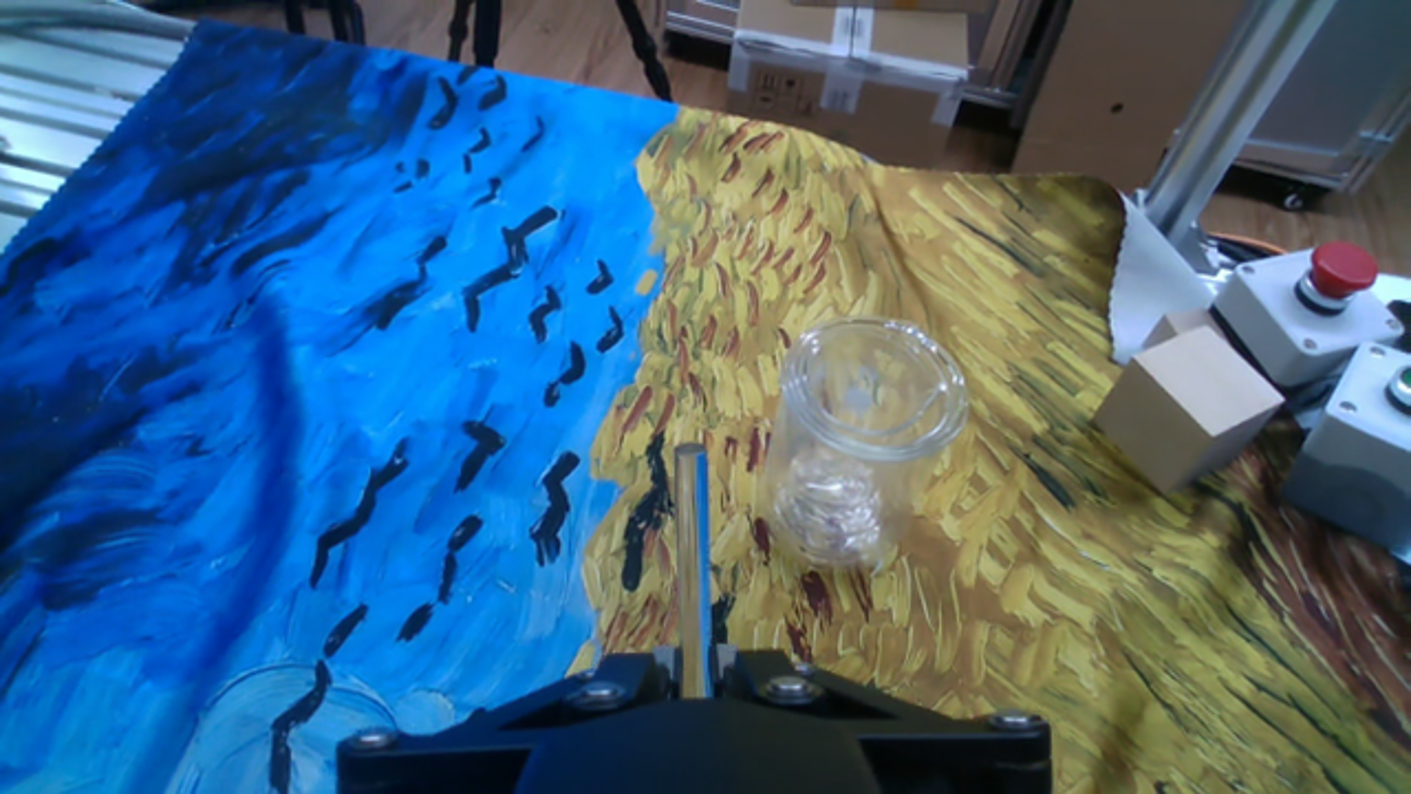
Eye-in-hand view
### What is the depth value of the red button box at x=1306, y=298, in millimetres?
Approximately 564 mm.

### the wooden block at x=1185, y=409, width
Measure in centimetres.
Approximately 8.1 cm.

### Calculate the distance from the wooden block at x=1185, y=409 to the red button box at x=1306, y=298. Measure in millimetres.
Approximately 115 mm.

